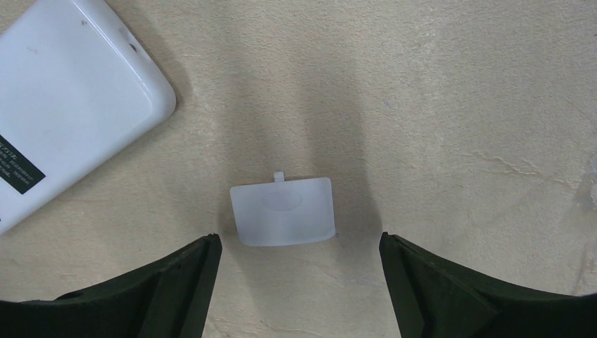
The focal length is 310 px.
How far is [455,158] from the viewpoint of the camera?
0.14m

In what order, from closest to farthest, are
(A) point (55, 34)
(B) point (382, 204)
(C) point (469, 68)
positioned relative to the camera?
(A) point (55, 34) < (C) point (469, 68) < (B) point (382, 204)

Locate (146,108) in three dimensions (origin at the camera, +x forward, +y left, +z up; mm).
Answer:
(115, 60, 25)

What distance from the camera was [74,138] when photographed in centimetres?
11.9

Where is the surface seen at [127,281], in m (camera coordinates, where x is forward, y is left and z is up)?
(0.078, 0.046, -0.028)

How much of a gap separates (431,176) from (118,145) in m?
0.14

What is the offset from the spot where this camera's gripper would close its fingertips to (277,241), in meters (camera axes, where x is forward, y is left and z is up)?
(0.006, 0.011, -0.008)

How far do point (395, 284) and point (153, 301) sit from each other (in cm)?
8.2

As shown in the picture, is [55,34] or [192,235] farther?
[192,235]

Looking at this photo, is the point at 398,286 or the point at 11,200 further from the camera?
the point at 11,200

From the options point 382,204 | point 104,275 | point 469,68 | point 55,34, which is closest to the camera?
point 55,34

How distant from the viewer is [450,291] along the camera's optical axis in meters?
0.07

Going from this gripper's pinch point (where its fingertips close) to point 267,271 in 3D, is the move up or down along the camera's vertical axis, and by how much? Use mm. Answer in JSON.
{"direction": "down", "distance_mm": 29}

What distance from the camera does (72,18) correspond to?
10.2 cm

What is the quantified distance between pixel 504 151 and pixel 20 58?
0.20m

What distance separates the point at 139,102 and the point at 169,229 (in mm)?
74

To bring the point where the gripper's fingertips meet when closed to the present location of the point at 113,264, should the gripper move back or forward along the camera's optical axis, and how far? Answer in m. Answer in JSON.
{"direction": "forward", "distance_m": 0.023}

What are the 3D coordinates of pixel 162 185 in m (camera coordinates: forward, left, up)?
(0.149, 0.070, -0.006)

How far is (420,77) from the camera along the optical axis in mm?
127

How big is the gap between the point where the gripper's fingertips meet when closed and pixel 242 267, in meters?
0.05

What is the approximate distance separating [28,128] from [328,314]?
175mm

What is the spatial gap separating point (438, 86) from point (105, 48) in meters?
0.13

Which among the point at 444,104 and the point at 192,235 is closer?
the point at 444,104

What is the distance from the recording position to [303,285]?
0.18 metres

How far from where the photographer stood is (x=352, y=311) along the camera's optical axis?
0.609ft

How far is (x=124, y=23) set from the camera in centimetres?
11.8

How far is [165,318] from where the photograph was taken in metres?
0.08
